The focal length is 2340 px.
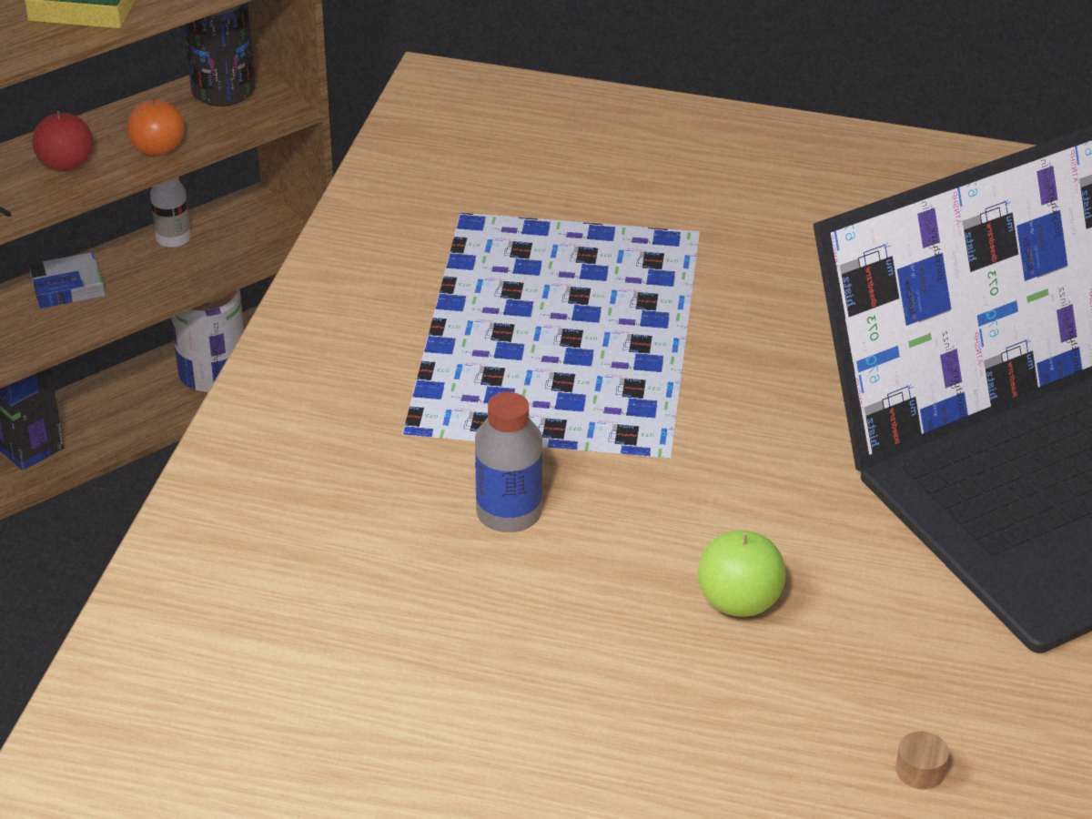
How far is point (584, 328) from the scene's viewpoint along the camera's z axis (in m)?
1.93

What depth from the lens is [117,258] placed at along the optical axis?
9.427 ft

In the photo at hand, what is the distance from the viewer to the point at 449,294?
1959 mm

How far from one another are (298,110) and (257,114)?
0.163 ft

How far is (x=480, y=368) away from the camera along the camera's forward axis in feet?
6.19

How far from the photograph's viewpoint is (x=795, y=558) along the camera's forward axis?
5.650 feet

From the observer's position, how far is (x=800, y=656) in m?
1.65

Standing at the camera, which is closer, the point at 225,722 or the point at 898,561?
the point at 225,722

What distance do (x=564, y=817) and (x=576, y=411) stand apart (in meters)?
0.41

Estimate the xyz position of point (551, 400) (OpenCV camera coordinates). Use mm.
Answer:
(5, -7, 1856)

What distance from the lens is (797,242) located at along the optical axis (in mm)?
2018

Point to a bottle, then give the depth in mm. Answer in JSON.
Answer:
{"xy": [509, 466], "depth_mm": 1698}

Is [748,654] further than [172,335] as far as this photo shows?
No

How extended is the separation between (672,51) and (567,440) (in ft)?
6.23

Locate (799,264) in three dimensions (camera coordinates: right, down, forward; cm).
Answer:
(21.6, -12.4, 199.4)

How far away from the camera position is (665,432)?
182.7cm

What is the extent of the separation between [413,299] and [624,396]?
21.3 centimetres

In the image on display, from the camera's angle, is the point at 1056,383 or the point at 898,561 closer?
the point at 898,561

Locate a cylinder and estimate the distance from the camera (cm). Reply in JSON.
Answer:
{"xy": [922, 760], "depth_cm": 154.9}
